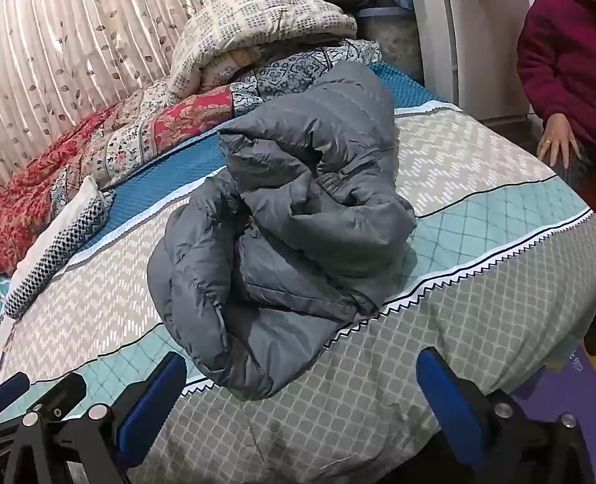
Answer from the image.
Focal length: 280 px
Camera distance of the surface at (238, 207)?
[A] 111 mm
[B] 229 mm
[B] 229 mm
Estimate, in the real 3D scene, the distance from the surface at (123, 313) to the surface at (266, 168).
[A] 148 mm
[B] 300 mm
[B] 300 mm
What's the straight distance from the surface at (434, 418) over to the surface at (318, 318)?
[A] 126 mm
[B] 61 mm
[A] 126 mm
Identify the one closer to the camera: the surface at (123, 313) or the surface at (283, 247).
[A] the surface at (283, 247)
[B] the surface at (123, 313)
[A] the surface at (283, 247)
how far away is the surface at (434, 418) from the camera in this shot
[A] 157 mm
[B] 278 mm
[A] 157 mm
Tell me the distance from the viewpoint to the surface at (266, 168).
[A] 202 mm
[B] 429 mm
[C] 295 mm
[D] 139 mm
[A] 202 mm
distance from camera to the surface at (179, 234)?
[A] 331 mm
[B] 118 mm
[C] 197 mm
[C] 197 mm
Find the depth of the surface at (318, 318).
[A] 117 mm
[B] 419 mm
[C] 222 mm
[D] 793 mm
[C] 222 mm
